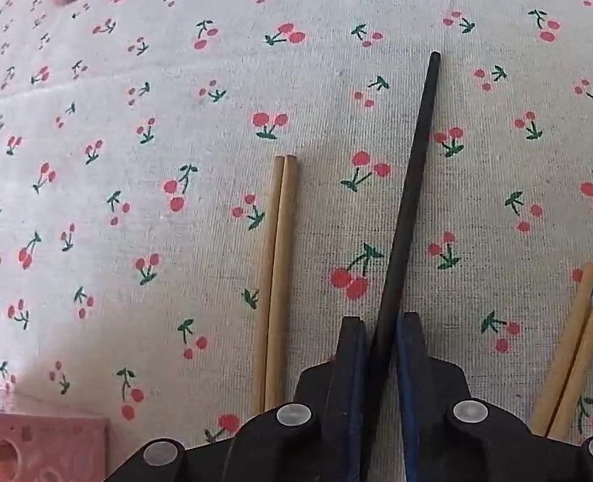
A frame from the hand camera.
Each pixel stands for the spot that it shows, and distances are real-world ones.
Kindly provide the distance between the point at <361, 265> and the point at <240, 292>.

0.040 m

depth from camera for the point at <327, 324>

0.130 m

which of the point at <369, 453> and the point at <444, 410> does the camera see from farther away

the point at <369, 453>

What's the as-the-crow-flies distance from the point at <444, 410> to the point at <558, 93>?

0.123 m

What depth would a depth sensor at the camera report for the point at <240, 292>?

0.141 m

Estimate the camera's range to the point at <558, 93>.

0.132 m

